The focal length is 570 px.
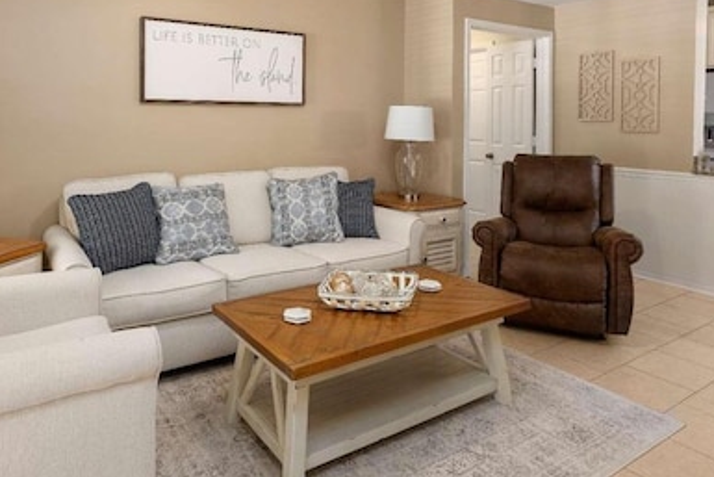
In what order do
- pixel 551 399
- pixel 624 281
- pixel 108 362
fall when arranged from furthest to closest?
pixel 624 281 → pixel 551 399 → pixel 108 362

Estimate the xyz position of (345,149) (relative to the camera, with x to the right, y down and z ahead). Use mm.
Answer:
(-95, -706, 4396)

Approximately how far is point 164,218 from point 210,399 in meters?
1.05

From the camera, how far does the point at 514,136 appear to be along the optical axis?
525cm

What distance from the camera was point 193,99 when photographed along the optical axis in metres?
3.56

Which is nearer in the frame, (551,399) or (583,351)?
(551,399)

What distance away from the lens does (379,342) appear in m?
2.00

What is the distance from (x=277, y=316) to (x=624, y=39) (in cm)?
399

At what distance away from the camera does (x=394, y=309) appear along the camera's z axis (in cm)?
229

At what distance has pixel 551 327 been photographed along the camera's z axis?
336 centimetres

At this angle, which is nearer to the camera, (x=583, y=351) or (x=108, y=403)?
(x=108, y=403)

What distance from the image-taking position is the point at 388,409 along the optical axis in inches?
90.5

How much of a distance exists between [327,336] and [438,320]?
0.47 m

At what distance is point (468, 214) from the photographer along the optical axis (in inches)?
203

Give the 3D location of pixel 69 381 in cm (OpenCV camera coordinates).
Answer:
(-73, 36, 142)

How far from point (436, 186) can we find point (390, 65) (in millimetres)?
1058

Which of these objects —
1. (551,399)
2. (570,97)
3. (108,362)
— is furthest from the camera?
(570,97)

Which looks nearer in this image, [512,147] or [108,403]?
[108,403]

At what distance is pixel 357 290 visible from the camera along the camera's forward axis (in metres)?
2.44

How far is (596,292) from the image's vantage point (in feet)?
10.6

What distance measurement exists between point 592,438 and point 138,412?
174cm

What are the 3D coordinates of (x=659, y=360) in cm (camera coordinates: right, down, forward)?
(157, 63, 313)

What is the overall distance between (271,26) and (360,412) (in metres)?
2.73
